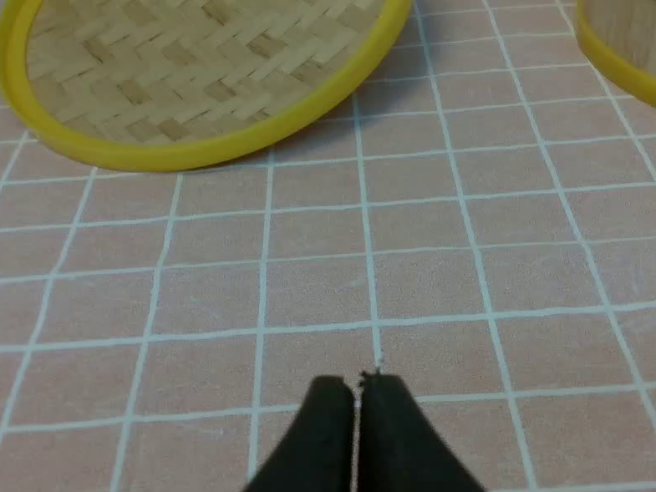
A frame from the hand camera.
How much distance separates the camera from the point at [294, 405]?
The depth is 0.279 meters.

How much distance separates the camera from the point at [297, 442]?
The depth is 0.093 meters.

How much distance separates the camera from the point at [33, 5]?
The depth is 0.448 meters.

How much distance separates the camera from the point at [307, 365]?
The depth is 0.293 meters.

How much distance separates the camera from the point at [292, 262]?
The depth is 0.334 meters.

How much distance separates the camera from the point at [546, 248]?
The depth is 0.335 meters.

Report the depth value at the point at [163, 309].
0.317 meters from the camera.

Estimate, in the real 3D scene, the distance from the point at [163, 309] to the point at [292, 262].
~0.059 meters

